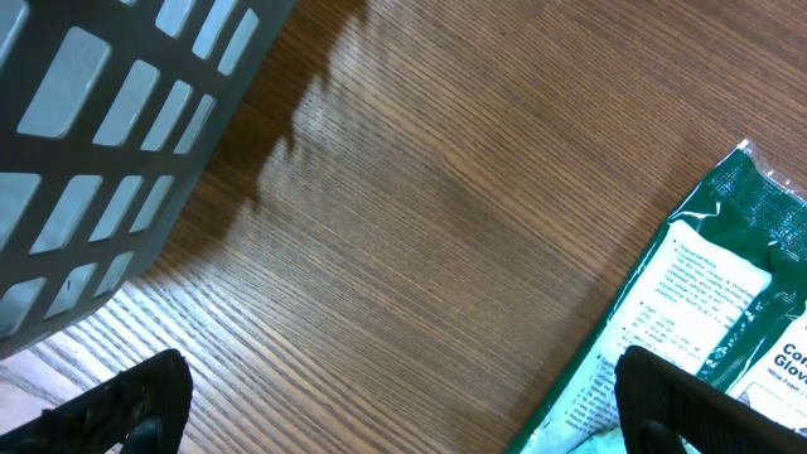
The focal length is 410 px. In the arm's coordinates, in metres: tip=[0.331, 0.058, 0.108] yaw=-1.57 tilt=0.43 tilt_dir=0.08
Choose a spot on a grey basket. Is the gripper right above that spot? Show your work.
Grey basket: pixel (127, 71)
Going straight down, the gripper lands at: (411, 286)
Gap right in the picture ≈ -0.086 m
Gap up in the picture ≈ 0.080 m
Picture right, in the arm's axes = (cos(yaw), sin(yaw)) = (cos(-1.57), sin(-1.57)) = (0.001, -1.000)
Picture up, in the arm's axes = (-sin(yaw), cos(yaw)) = (1.000, 0.001)
Move = gap right * picture right + gap up * picture up = -0.086 * (0.001, -1.000) + 0.080 * (1.000, 0.001) = (0.080, 0.086) m
Goal = tip + move = (0.331, 0.058) + (0.080, 0.086) = (0.411, 0.144) m
Length of the move = sqrt(0.080^2 + 0.086^2) = 0.117 m
Lined up (within 0.02 m)? 0.117 >= 0.02, so no
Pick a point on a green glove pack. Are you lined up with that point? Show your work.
Green glove pack: pixel (708, 307)
Going straight down, the gripper lands at: (411, 286)
Gap right in the picture ≈ 0.143 m
Gap up in the picture ≈ -0.006 m
Picture right, in the arm's axes = (cos(yaw), sin(yaw)) = (cos(-1.57), sin(-1.57)) = (0.001, -1.000)
Picture up, in the arm's axes = (-sin(yaw), cos(yaw)) = (1.000, 0.001)
Move = gap right * picture right + gap up * picture up = 0.143 * (0.001, -1.000) + (-0.006) * (1.000, 0.001) = (-0.006, -0.143) m
Goal = tip + move = (0.331, 0.058) + (-0.006, -0.143) = (0.325, -0.085) m
Length of the move = sqrt((-0.006)^2 + (-0.143)^2) = 0.143 m
Lined up (within 0.02 m)? 0.143 >= 0.02, so no
